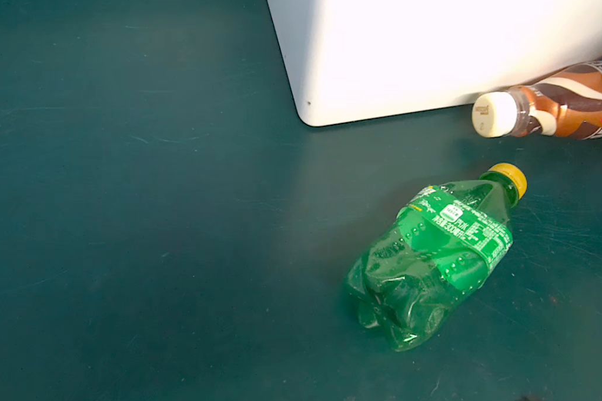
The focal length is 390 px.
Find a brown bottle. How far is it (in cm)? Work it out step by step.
Location: (592, 107)
Edges: (577, 64), (577, 139)
Span in the image = 139 - 64 = 75 px
True span ~ 5.4 cm
Depth = focal length * true span / span in the image = 390 * 5.4 / 75 = 28.1 cm
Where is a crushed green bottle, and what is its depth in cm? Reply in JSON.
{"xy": [431, 253], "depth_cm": 24.5}
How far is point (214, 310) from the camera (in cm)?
25.3
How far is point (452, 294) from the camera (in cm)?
23.2
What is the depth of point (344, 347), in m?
0.253
